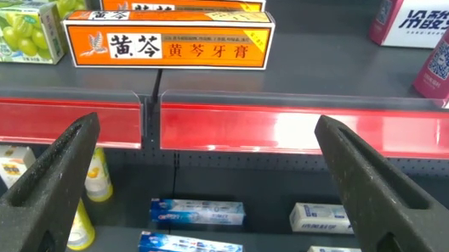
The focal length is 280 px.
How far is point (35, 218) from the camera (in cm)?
7.4
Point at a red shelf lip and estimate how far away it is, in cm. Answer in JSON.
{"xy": [216, 127], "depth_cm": 24.6}
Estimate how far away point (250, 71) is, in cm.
27.5
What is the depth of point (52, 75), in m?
0.260
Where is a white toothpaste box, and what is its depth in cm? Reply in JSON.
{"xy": [417, 14], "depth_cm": 30.0}
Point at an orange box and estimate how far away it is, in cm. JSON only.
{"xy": [118, 38], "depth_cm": 25.6}
